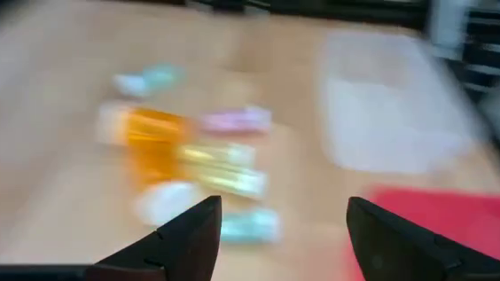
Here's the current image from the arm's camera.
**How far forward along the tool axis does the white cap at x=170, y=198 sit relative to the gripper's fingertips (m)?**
0.103 metres ahead.

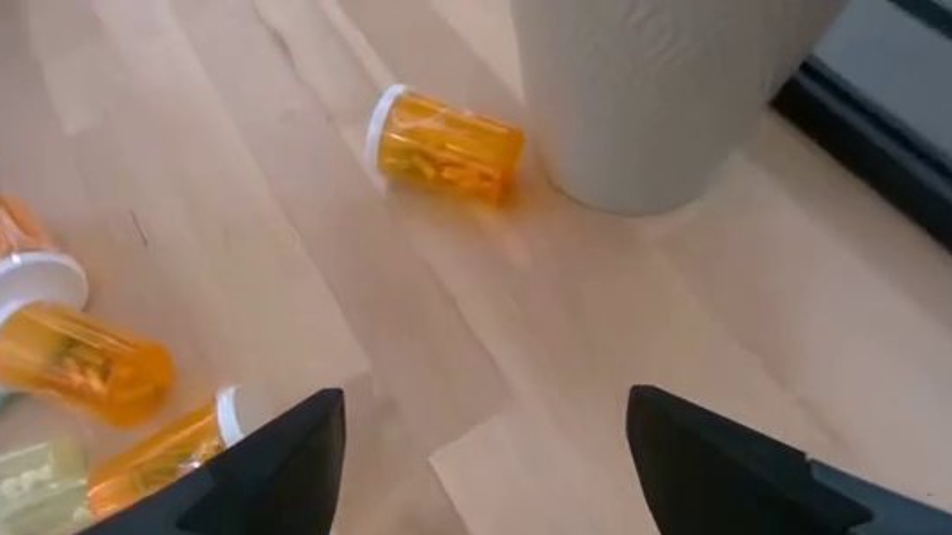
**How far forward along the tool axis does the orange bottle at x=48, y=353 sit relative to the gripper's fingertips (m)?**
0.127 metres ahead.

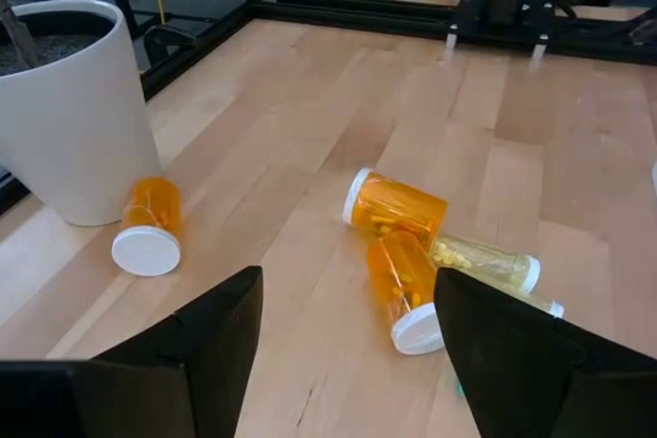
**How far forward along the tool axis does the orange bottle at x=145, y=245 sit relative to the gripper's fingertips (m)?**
0.154 metres ahead.

